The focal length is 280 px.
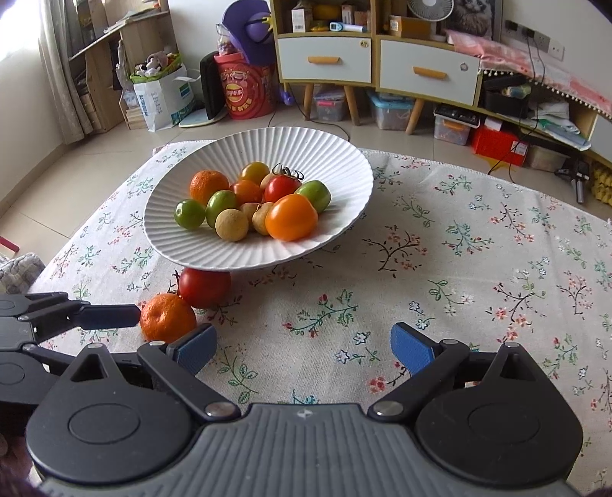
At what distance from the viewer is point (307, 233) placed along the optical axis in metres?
0.195

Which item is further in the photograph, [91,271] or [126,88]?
[126,88]

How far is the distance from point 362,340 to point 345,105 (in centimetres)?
111.3

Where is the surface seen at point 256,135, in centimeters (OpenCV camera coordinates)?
(-5.4, -14.2, 30.1)

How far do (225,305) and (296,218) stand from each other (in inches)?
3.30

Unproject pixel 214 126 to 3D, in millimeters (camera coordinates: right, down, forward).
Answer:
(-419, -628, 1197)

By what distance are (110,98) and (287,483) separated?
7.467 feet

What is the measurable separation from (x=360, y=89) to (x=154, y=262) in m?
1.070

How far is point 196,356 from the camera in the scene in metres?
0.105

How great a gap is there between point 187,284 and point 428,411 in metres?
0.176

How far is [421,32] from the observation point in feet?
2.220

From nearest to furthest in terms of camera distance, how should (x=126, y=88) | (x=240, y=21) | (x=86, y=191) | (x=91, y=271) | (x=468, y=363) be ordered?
(x=468, y=363) → (x=91, y=271) → (x=240, y=21) → (x=86, y=191) → (x=126, y=88)

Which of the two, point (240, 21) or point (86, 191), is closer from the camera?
point (240, 21)

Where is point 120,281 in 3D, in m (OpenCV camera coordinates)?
(-0.175, 0.021, 0.232)

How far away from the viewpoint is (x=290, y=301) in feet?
0.656

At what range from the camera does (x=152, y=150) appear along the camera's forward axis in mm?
1147

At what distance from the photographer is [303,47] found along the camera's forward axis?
83.3 centimetres

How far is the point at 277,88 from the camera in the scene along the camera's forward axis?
1.173 metres

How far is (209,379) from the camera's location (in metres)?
0.169

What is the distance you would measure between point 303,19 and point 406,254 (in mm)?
1024

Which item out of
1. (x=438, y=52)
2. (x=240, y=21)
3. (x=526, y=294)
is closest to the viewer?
(x=526, y=294)

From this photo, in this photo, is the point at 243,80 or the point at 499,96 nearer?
the point at 499,96

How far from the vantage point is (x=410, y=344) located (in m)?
0.109
